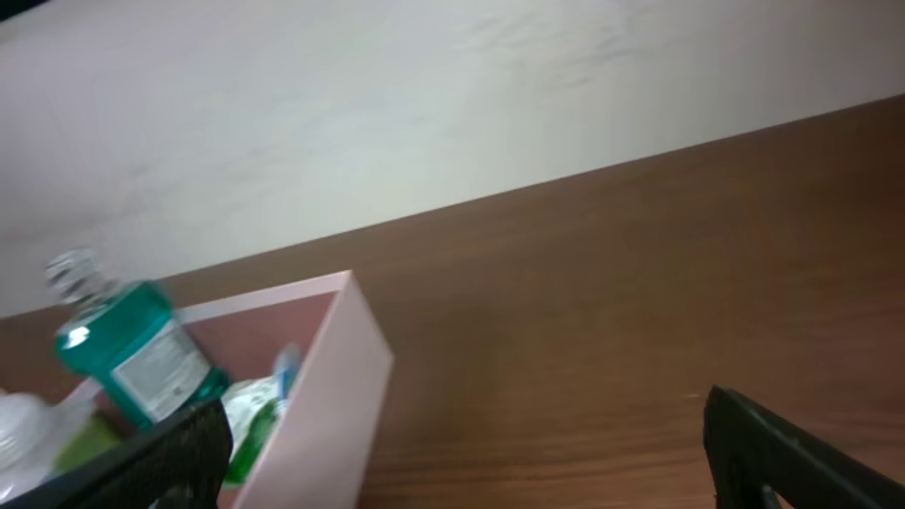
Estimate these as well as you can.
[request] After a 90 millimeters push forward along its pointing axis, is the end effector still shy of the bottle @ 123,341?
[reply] yes
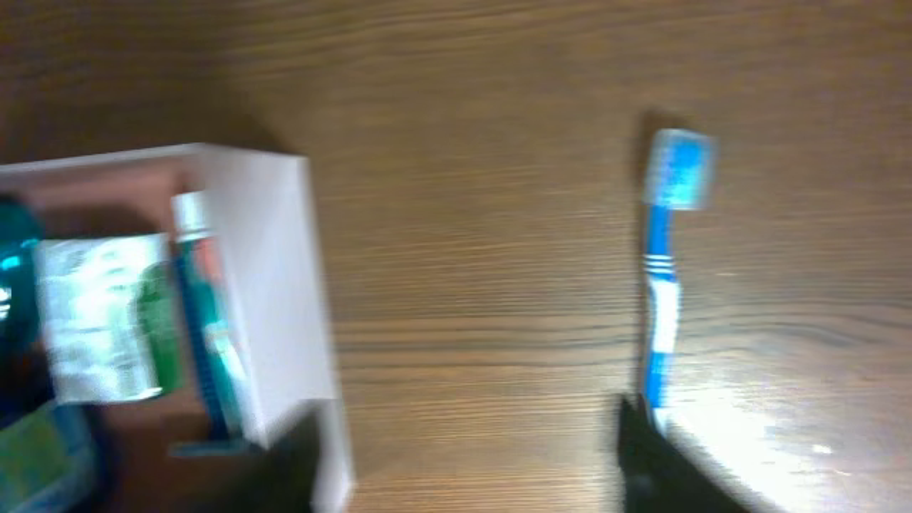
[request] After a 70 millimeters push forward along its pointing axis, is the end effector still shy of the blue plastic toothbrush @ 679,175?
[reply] yes
